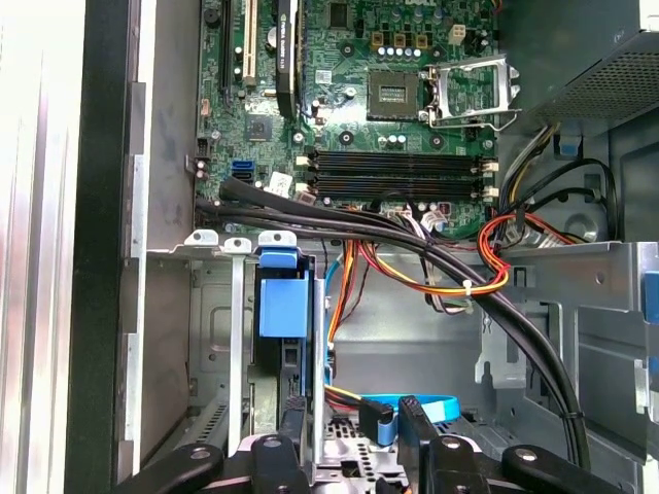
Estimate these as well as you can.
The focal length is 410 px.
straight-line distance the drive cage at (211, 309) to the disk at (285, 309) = 169 mm
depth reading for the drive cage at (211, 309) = 332 mm
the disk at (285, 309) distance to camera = 183 mm
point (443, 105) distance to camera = 328 mm
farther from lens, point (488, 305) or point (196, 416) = Point (196, 416)
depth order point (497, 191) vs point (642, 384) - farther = Point (497, 191)
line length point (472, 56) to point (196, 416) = 371 mm
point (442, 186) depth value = 327 mm
